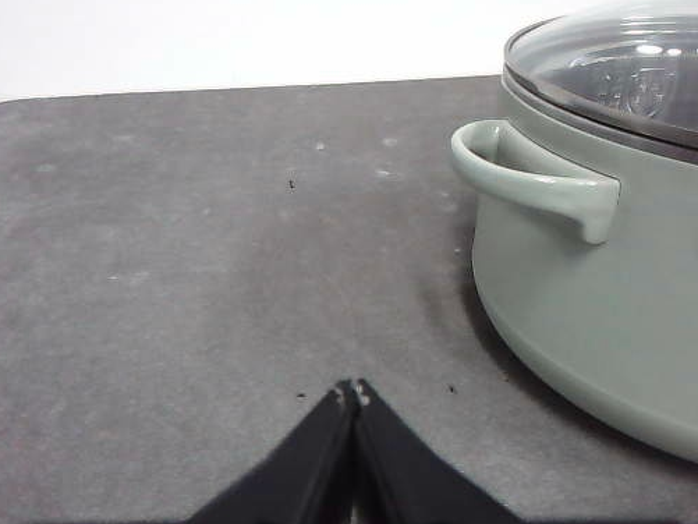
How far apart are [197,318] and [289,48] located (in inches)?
18.77

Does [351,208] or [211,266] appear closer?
[211,266]

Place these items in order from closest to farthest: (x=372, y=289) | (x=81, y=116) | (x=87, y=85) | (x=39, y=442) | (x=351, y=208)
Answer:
(x=39, y=442) < (x=372, y=289) < (x=351, y=208) < (x=81, y=116) < (x=87, y=85)

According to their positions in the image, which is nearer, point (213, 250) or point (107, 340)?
point (107, 340)

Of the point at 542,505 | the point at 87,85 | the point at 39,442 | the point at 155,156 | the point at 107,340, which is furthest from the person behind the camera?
the point at 87,85

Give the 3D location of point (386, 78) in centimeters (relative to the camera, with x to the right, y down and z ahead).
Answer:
(4.6, -22.2, 77.2)

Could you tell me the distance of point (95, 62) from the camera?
72.3 centimetres

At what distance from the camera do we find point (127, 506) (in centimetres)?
25.1

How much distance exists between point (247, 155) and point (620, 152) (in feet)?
1.326

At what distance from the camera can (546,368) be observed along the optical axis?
274 millimetres

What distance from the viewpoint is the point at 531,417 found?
287 mm

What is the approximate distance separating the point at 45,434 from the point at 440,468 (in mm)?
249

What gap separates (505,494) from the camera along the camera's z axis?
9.92 inches

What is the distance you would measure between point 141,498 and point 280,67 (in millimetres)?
595

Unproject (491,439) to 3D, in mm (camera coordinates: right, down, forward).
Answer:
(62, 78, 277)

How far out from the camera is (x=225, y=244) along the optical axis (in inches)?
16.94

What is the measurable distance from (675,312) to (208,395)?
20.5 cm

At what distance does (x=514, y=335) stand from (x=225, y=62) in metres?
0.569

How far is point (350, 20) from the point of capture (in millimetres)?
734

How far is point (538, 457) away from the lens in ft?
0.878

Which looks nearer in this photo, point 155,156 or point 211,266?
point 211,266

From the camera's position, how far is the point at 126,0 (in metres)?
0.696

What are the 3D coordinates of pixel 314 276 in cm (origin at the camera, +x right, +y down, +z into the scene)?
(-2.2, 0.9, 39.3)
